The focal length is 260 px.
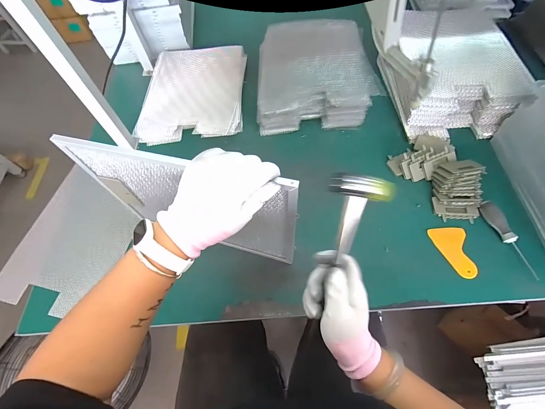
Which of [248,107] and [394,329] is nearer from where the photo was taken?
[248,107]

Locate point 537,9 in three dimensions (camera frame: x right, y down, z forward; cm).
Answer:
(75.0, -55.1, 74.1)

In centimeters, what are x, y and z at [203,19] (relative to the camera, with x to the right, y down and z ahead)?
(-24.8, -67.0, 95.2)

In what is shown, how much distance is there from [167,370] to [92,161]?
0.972 m

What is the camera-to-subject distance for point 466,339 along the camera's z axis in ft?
3.130

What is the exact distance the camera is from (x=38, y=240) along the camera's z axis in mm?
581

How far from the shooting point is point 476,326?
35.96 inches

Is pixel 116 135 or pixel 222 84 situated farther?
pixel 222 84

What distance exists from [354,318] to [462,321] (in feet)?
3.081

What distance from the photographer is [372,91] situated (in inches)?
23.36

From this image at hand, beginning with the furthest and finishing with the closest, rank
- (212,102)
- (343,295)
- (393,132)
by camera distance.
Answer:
1. (212,102)
2. (393,132)
3. (343,295)

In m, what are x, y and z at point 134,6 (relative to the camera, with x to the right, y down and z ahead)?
(-0.374, -0.536, 0.713)

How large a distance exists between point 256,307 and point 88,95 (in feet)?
1.770

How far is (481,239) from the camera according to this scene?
1.769 feet

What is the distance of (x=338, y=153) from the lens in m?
0.657

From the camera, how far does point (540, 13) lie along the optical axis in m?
0.734

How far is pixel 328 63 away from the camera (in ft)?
2.140

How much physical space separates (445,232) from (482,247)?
105 millimetres

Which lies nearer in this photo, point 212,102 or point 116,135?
point 116,135

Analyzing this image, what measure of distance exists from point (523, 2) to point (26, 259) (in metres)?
1.514

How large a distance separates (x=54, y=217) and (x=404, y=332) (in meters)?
1.282

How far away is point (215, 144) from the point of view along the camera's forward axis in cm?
67.3

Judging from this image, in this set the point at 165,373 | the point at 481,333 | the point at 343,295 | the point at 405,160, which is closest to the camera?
the point at 343,295
